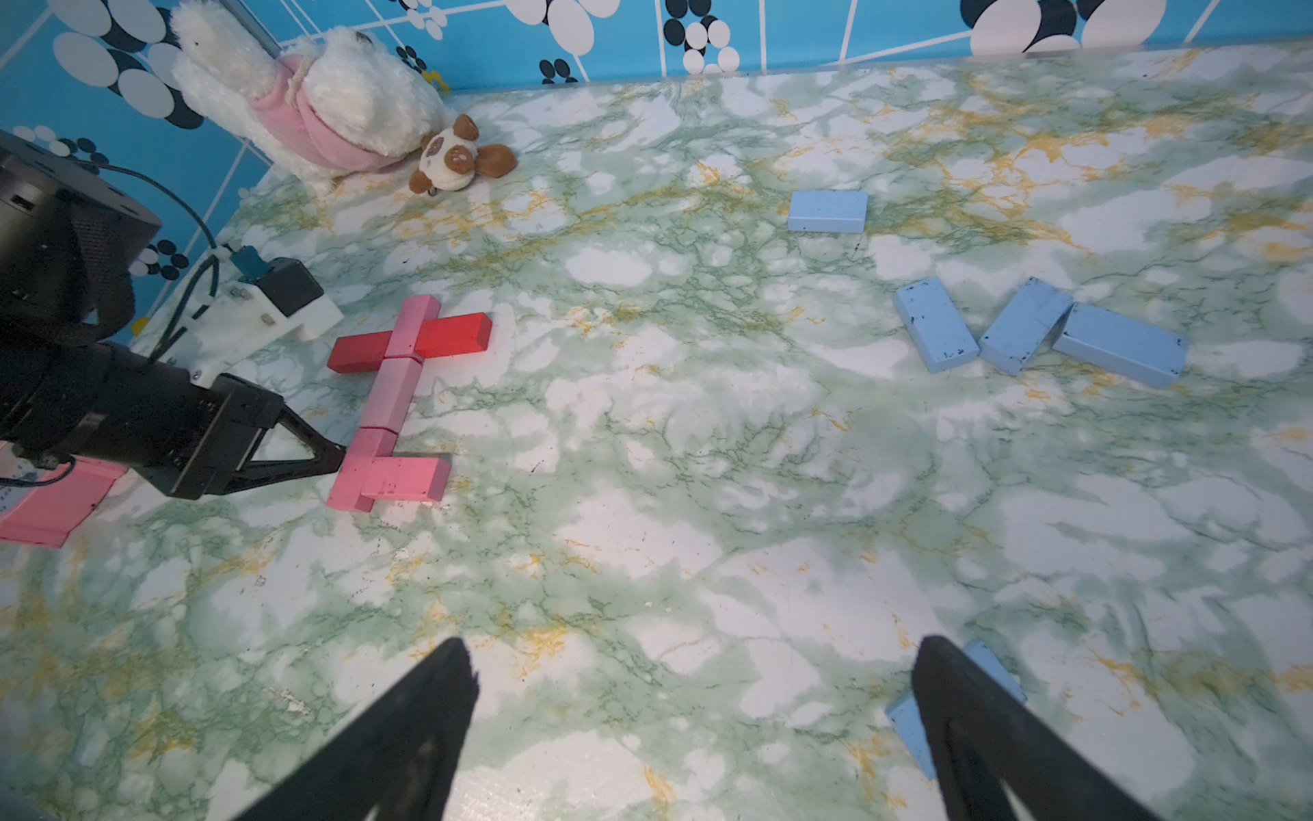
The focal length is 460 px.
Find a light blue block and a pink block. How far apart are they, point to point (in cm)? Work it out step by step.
Light blue block: at (1119, 343), depth ≈ 28.0 cm
Pink block: at (421, 306), depth ≈ 41.7 cm
Offset across the image ≈ 50.6 cm
Depth offset = 41.7 - 28.0 = 13.7 cm
Total distance = √(offset across the image² + depth offset²) = √(50.6² + 13.7²) = 52.4 cm
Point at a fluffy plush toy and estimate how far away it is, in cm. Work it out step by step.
Position in the image: (453, 158)
Edge pixels: (448, 128), (467, 184)
Size in pixels = √((467 - 448)² + (184 - 128)²) = 59 px
Real size ≈ 5.9 cm
Depth = focal length × real size / size in pixels = 460 × 5.9 / 59 = 46.0 cm
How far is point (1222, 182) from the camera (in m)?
0.330
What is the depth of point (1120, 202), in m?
0.338
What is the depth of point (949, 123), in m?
0.402
